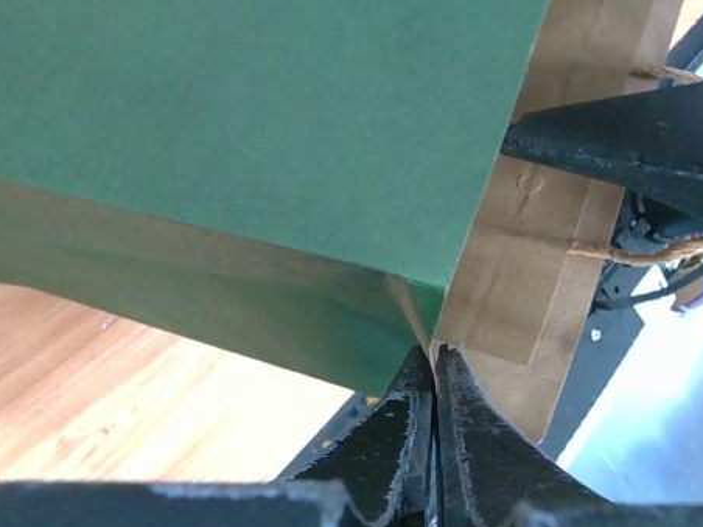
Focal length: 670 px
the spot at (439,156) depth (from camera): 4.3 in
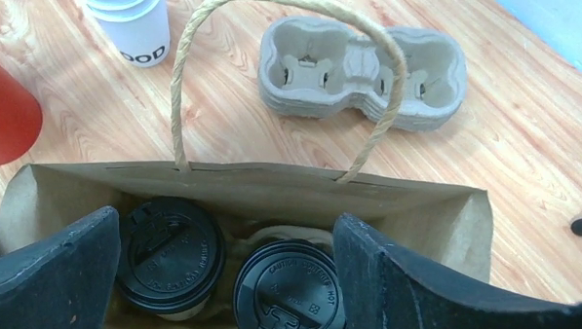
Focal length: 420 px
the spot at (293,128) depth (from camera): 19.7 in
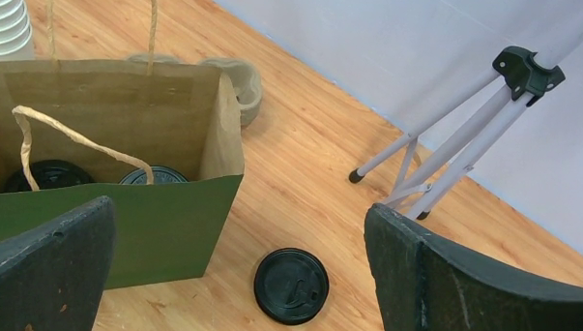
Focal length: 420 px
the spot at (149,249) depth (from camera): 15.5 in
